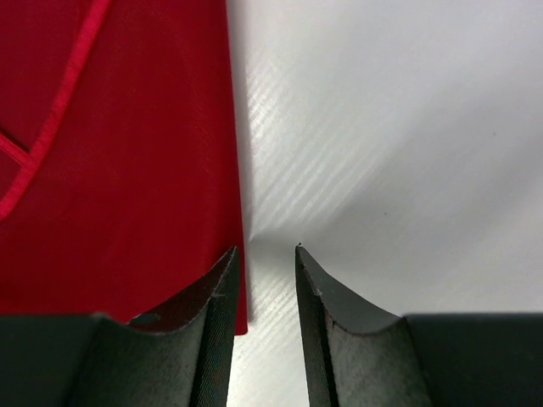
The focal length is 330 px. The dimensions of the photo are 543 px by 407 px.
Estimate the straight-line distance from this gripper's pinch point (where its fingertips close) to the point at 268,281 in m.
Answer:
0.017

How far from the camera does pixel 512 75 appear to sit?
116mm

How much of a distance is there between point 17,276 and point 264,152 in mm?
167

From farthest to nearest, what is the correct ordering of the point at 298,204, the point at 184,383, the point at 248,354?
the point at 248,354 → the point at 298,204 → the point at 184,383

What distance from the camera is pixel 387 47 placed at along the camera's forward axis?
0.403 ft

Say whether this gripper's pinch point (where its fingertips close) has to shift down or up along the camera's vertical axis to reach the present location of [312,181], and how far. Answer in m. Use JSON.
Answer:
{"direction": "up", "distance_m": 0.030}

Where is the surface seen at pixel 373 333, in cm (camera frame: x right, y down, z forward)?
(1.4, 1.7, 4.4)

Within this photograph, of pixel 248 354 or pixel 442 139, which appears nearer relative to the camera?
pixel 442 139

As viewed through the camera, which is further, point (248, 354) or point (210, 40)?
point (248, 354)

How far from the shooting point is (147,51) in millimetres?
143

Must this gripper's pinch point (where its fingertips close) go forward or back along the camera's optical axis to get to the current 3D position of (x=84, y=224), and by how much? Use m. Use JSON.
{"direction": "forward", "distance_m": 0.024}

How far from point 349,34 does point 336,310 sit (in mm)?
102

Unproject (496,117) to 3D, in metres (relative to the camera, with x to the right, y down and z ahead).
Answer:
(0.083, -0.032, 0.120)

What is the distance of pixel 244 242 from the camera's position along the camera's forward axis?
15.5 cm

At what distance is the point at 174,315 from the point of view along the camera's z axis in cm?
7.4

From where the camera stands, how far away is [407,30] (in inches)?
4.72

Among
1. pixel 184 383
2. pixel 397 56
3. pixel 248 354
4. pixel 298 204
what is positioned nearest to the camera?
pixel 184 383

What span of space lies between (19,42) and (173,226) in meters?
0.115

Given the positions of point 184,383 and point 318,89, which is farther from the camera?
point 318,89

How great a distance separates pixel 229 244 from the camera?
0.509 feet

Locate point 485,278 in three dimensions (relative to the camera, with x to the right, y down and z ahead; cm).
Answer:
(8.8, 3.0, 13.4)

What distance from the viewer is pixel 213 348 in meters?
0.081

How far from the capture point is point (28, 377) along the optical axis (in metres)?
0.030

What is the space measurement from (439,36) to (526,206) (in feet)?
0.234

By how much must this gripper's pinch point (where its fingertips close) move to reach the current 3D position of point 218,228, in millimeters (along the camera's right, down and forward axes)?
(-22, -9, 6)

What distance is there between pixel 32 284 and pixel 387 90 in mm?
214

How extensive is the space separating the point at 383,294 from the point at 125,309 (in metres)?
0.134
